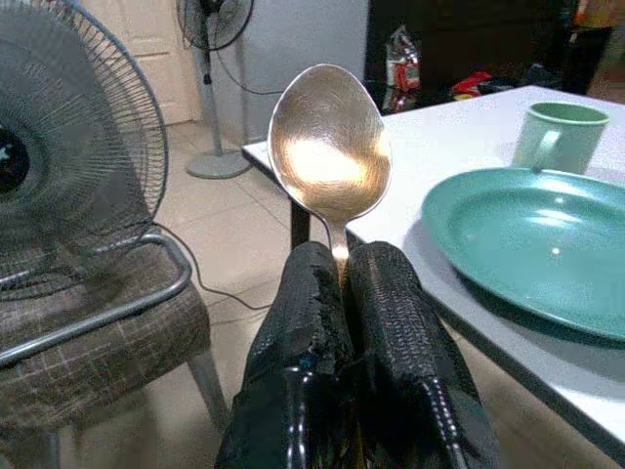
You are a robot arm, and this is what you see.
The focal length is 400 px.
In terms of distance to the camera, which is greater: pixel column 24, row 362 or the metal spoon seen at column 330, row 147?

Pixel column 24, row 362 is the more distant one.

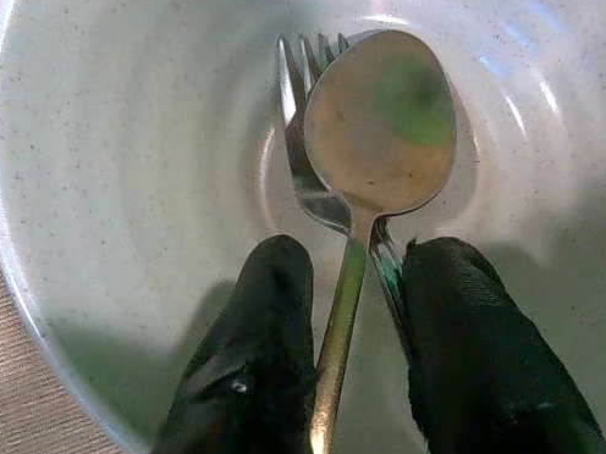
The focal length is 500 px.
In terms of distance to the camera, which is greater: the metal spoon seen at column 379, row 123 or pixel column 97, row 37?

The metal spoon seen at column 379, row 123 is the more distant one.

